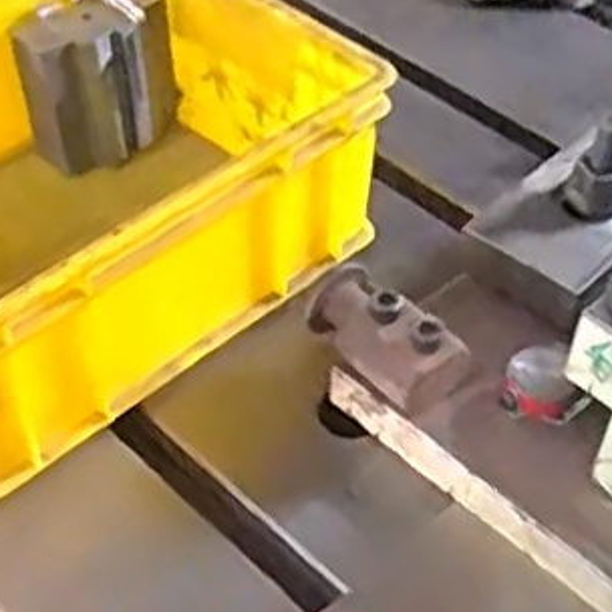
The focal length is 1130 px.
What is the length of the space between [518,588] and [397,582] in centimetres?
6.5

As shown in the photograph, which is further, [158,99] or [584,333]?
[158,99]

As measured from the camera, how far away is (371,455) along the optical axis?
0.65 metres

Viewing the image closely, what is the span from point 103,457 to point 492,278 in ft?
0.86

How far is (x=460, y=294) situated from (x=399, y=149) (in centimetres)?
19.6

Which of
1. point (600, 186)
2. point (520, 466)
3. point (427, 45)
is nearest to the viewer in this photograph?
point (520, 466)

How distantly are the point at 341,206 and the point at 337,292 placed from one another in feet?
0.37

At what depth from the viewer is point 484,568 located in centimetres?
60.8

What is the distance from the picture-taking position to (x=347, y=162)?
74.7 cm

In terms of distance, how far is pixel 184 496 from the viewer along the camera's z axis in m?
0.63

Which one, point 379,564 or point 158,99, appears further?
point 158,99

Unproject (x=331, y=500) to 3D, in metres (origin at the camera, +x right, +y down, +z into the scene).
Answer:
(0.015, 0.111, 0.638)

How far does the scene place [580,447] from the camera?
2.027 feet

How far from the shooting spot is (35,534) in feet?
2.08

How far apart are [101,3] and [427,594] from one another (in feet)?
1.60

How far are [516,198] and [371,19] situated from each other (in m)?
0.43

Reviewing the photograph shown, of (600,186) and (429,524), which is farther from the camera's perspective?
(600,186)

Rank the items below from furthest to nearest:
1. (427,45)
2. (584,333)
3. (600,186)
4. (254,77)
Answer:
1. (427,45)
2. (254,77)
3. (600,186)
4. (584,333)

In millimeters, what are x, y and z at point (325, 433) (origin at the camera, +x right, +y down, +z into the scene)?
(11, 76, 662)

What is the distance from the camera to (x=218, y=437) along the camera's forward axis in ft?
2.17

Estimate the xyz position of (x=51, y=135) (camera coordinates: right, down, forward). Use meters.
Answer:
(-0.186, -0.122, 0.836)

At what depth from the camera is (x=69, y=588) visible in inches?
24.39

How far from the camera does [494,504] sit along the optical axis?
1.988ft
